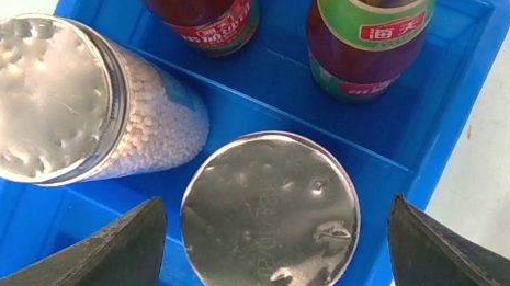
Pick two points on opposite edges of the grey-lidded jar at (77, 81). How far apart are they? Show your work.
Real span ≈ 5.4 cm
Edges: (69, 20), (90, 179)
Span in the image = √((90 − 69)² + (179 − 20)²) = 160 px
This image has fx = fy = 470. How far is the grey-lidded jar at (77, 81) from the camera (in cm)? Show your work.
Distance = focal length × real span / span in the image = 470 × 5.4 / 160 = 15.9 cm
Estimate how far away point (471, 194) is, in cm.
29.6
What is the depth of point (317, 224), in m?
0.15
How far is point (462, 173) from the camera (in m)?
0.30
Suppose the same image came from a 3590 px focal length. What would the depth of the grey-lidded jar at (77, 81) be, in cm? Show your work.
Distance = focal length × real span / span in the image = 3590 × 5.4 / 160 = 121.2 cm
